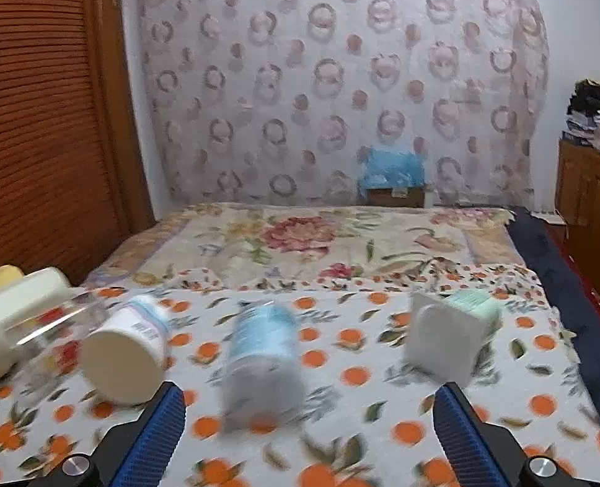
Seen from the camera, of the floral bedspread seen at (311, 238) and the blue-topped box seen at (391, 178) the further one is the blue-topped box.
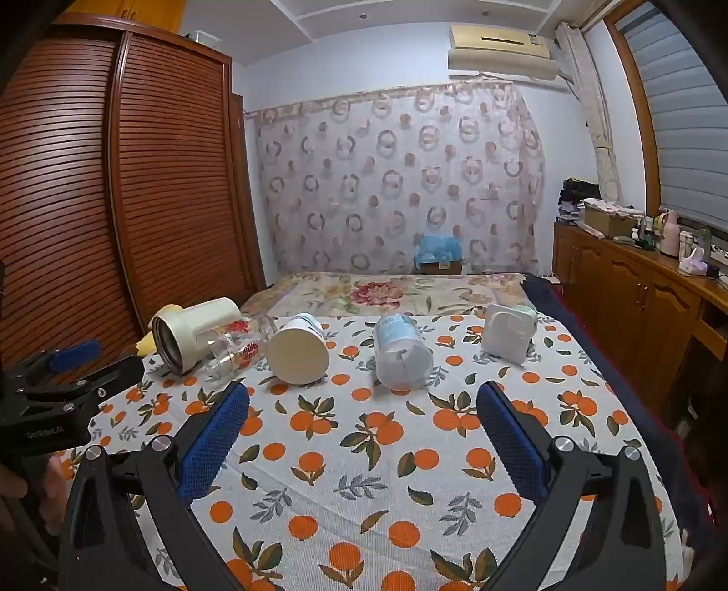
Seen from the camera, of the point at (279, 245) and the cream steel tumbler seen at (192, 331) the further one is the point at (279, 245).
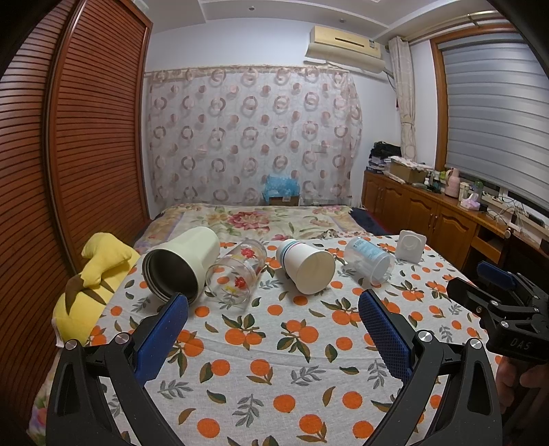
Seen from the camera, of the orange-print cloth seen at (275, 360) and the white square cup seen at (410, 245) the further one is the white square cup.
